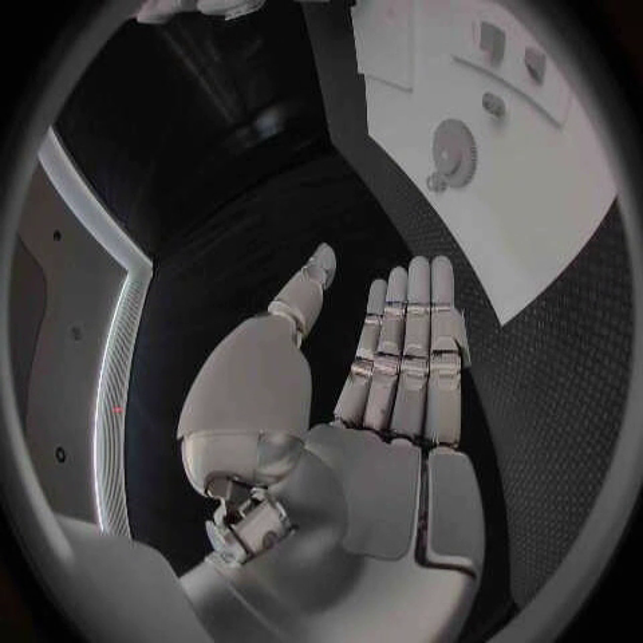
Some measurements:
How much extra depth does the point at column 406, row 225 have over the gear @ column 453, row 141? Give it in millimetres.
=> Close to 170 mm.
